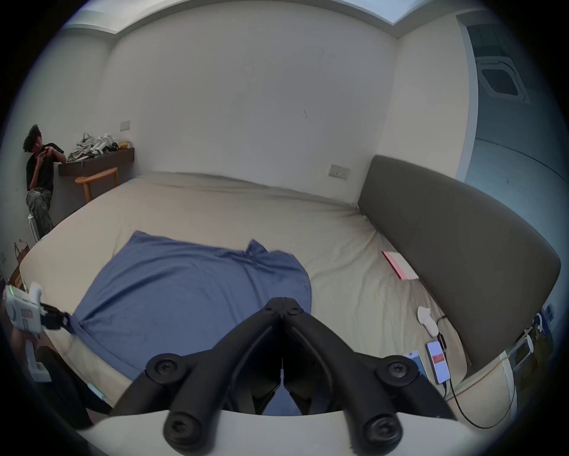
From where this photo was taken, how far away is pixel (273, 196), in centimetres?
~118.0 cm
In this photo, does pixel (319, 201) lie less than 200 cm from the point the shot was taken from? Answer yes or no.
yes
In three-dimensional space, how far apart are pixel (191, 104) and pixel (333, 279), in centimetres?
~161.3 cm
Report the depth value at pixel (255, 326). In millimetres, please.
~75 mm
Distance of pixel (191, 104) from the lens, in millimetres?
~1011 mm
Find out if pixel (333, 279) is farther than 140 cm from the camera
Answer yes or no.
no
